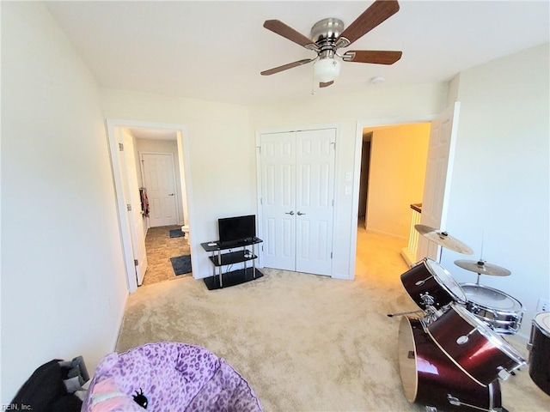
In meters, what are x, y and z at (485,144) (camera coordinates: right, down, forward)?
(1.92, -0.56, 2.12)

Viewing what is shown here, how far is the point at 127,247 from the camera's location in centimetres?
276

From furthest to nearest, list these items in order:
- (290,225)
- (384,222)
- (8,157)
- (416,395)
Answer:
1. (384,222)
2. (290,225)
3. (416,395)
4. (8,157)

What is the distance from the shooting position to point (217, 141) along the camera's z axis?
3141mm

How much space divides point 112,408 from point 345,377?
1.53m

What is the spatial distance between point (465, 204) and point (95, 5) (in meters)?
3.21

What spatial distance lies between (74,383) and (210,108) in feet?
9.46

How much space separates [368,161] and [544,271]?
15.0 feet

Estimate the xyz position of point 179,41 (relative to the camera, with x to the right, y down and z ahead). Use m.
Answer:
(-0.69, -1.19, 1.67)

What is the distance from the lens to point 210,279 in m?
3.21

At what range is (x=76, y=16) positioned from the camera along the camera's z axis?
4.55 feet

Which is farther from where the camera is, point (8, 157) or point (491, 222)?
point (491, 222)

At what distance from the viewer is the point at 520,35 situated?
65.6 inches

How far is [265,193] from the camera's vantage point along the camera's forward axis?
339cm

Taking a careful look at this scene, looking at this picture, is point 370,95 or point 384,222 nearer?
point 370,95

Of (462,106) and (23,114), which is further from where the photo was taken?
(462,106)

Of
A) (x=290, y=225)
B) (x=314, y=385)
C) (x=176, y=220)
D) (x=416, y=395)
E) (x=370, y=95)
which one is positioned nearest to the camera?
(x=416, y=395)

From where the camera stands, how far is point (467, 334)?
47.4 inches

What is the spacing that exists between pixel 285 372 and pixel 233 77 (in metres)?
2.63

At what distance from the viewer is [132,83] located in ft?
7.86

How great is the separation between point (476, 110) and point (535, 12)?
2.70ft

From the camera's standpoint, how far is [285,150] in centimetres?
318

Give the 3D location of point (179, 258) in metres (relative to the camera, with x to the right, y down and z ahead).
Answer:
(-1.63, 0.90, 3.93)
